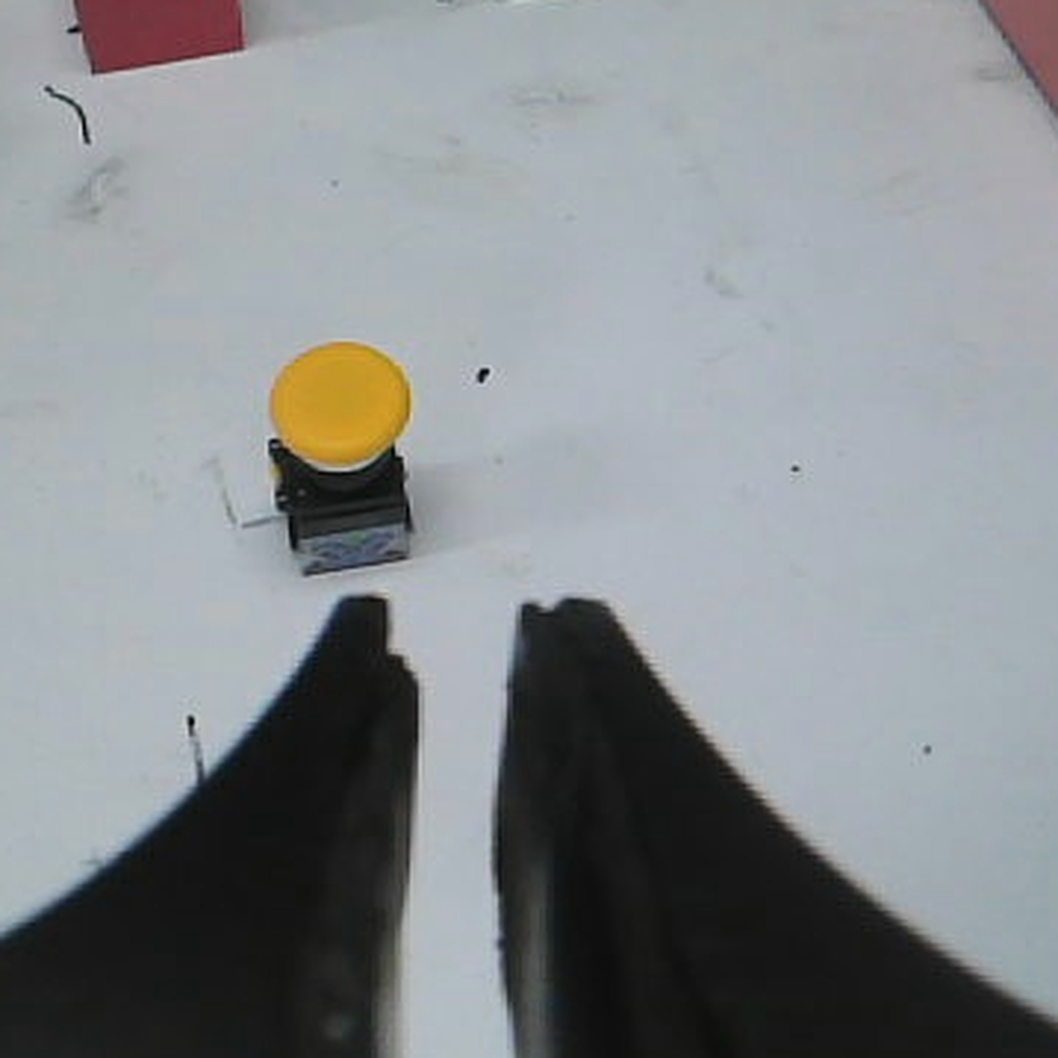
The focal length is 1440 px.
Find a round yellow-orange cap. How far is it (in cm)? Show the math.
Pixel: (343, 393)
Edges: (272, 406), (408, 406)
Size in the image = 408 - 272 = 136 px
Physical size ≈ 3.6 cm
Depth = focal length * physical size / size in the image = 1440 * 3.6 / 136 = 38.1 cm
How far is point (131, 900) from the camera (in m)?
0.074
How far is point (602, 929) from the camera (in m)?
0.085
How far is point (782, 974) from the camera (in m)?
0.070
